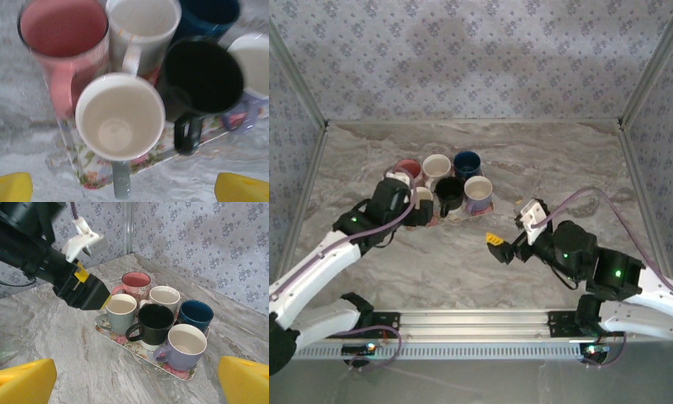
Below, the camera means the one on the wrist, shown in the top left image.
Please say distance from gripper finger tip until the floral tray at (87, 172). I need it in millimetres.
164 millimetres

